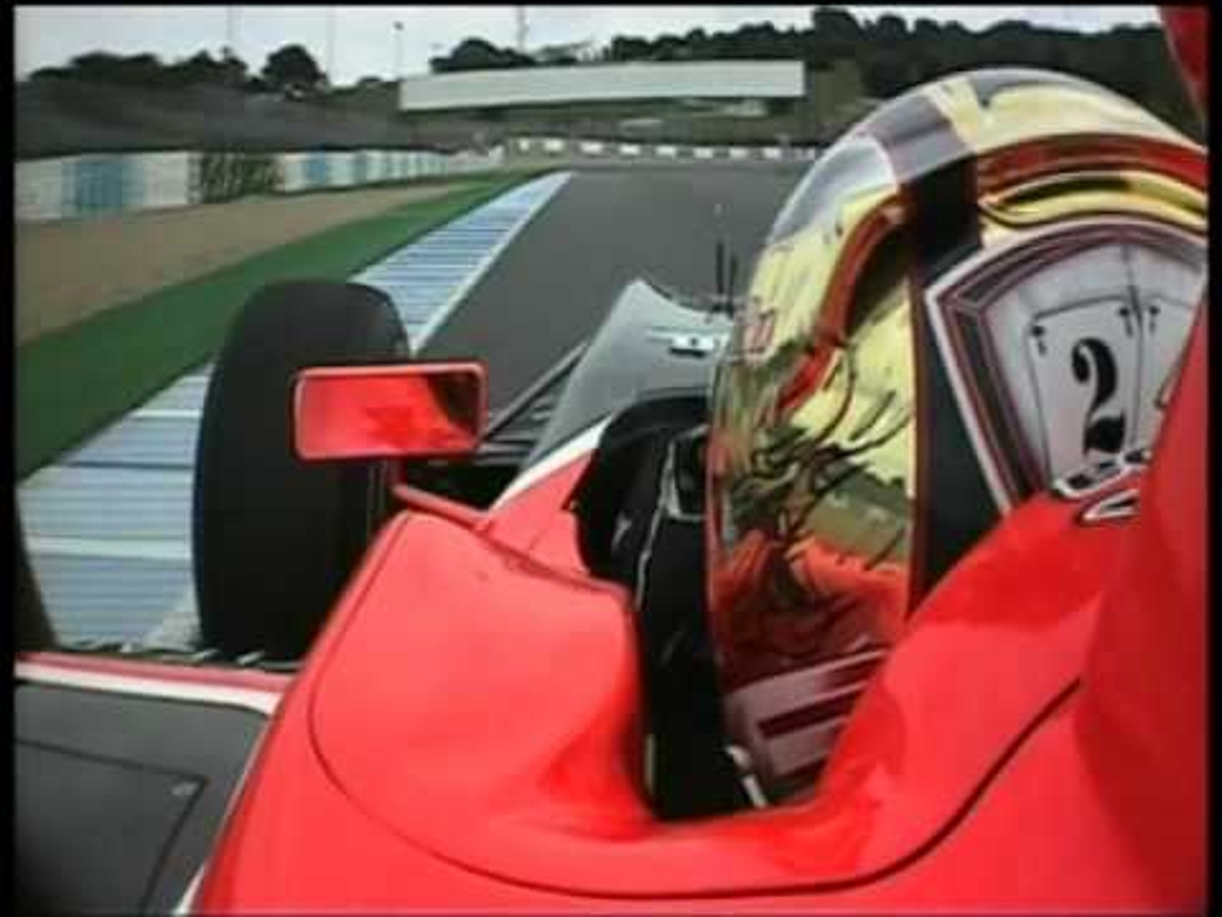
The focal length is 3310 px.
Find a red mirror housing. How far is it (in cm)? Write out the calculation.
Location: (390, 411)
Edges: (294, 416), (484, 406)
Apparent size = sqrt((484 - 294)^2 + (416 - 406)^2) = 190 px
Real size: about 15.0 cm
Depth = focal length * real size / apparent size = 3310 * 15.0 / 190 = 261.3 cm
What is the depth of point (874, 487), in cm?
201.6
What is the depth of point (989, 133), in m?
2.08
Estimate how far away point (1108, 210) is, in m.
2.02
